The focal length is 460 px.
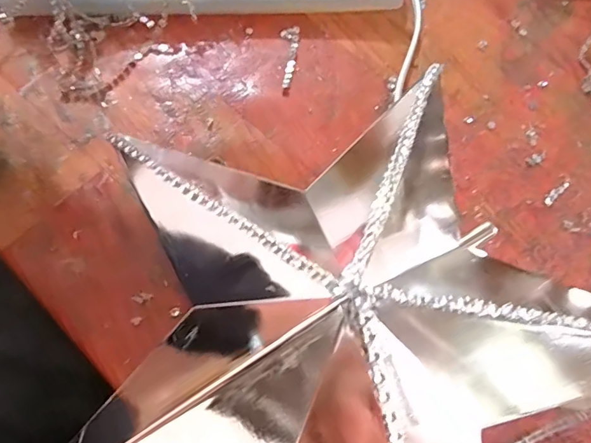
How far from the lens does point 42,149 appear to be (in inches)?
11.14

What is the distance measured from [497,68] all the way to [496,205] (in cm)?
10.0

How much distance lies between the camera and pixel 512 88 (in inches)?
12.40

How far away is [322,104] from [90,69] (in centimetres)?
15.6

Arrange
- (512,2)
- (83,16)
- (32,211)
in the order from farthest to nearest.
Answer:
(512,2) > (83,16) > (32,211)

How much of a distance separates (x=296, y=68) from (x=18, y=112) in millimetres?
183

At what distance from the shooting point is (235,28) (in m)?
0.32

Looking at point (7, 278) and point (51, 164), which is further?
point (7, 278)

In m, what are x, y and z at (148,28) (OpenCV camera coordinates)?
(-0.101, -0.131, 0.312)

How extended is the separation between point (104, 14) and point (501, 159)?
27.9 cm

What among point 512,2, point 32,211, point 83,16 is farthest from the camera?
point 512,2

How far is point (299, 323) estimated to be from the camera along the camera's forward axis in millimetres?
153

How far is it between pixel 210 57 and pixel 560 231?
24.6 cm

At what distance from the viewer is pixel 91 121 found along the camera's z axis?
0.29 metres

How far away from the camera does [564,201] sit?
287 millimetres

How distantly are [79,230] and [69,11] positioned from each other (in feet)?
0.50

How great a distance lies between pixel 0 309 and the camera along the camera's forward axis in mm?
337

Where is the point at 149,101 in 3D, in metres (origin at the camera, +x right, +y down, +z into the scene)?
(-0.096, -0.079, 0.300)

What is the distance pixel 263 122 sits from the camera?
29.8 centimetres

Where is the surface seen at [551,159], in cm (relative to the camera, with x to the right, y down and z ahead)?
(15.8, -3.8, 29.8)

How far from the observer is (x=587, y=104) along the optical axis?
31.3cm

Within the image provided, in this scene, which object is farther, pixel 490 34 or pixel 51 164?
pixel 490 34

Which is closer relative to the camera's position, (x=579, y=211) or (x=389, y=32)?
(x=579, y=211)
